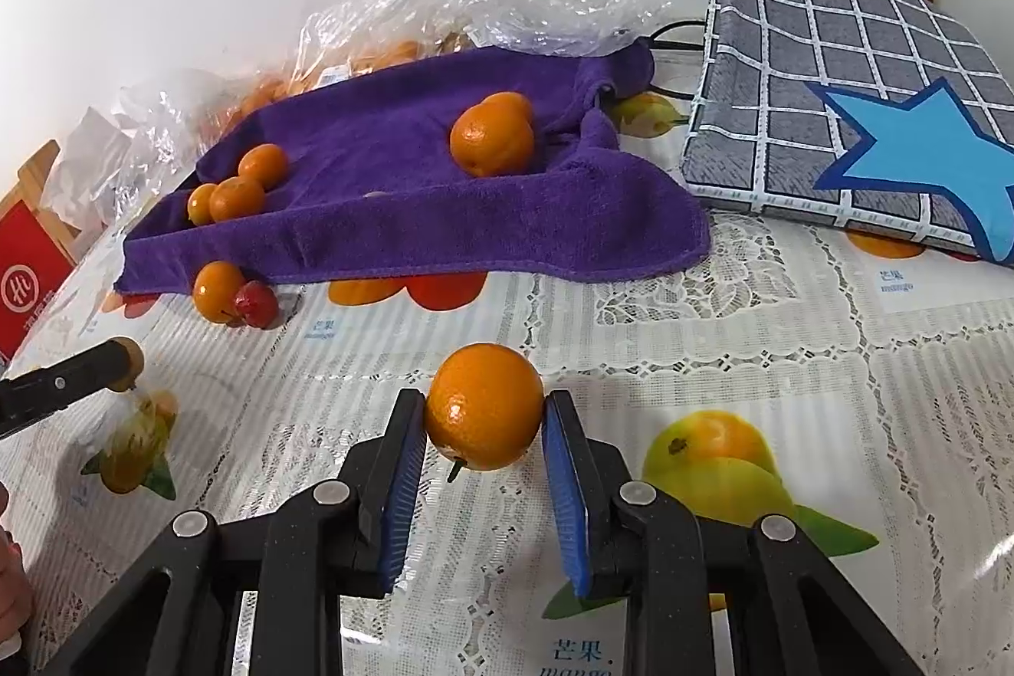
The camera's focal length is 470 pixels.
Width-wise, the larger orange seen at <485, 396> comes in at 2.9 cm.
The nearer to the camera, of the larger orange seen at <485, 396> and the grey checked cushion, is the larger orange.
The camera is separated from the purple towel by 17.4 cm.
